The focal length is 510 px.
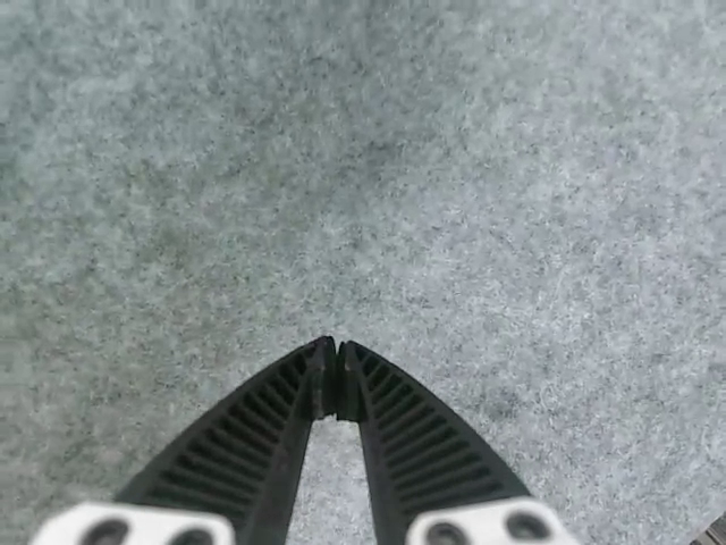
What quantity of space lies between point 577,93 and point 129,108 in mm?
146

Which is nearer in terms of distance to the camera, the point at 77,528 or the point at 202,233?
the point at 77,528

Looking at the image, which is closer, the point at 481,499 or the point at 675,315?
the point at 481,499

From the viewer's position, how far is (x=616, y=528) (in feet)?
0.679

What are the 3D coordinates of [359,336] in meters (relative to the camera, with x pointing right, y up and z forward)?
(0.000, -0.024, 0.181)

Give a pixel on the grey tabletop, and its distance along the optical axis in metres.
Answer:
(342, 137), 0.168 metres

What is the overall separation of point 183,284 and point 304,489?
0.086m

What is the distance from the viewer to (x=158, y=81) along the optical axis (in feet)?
0.519

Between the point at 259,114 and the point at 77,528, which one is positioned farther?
the point at 259,114

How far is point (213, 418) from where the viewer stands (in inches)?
3.78

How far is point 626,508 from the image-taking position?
0.206 m

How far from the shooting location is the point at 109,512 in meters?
0.073

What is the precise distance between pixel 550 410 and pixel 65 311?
0.573 ft

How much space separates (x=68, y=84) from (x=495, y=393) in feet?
0.575

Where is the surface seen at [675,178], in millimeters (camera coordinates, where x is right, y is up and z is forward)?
(114, 32, 185)

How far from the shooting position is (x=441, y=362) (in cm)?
18.7

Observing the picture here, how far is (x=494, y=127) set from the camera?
0.174 m

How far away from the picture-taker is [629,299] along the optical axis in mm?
192
